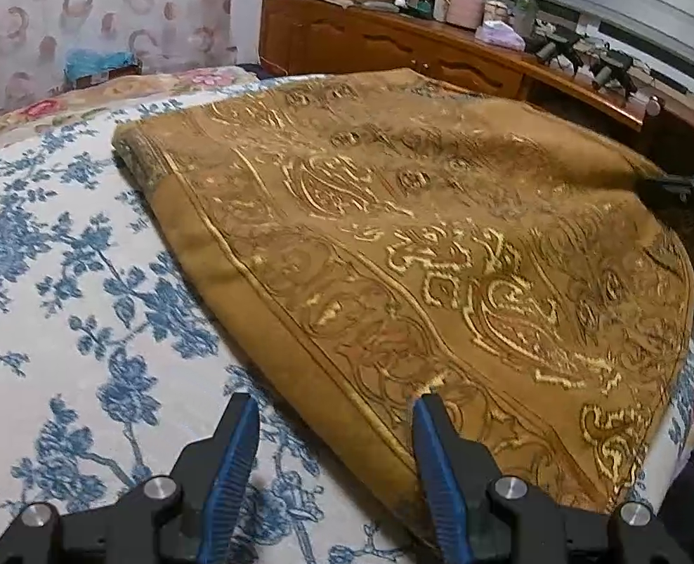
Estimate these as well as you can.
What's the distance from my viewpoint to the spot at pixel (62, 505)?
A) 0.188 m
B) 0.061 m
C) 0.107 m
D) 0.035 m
C)
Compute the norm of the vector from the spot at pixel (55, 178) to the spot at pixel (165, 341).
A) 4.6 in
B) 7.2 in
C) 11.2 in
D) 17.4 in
B)
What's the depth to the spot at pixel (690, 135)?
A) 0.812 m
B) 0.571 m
B)
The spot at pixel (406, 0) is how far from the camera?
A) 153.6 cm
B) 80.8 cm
A)
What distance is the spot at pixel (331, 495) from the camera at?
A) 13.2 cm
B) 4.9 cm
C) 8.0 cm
A)
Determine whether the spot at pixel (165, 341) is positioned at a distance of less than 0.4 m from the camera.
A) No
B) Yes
B)
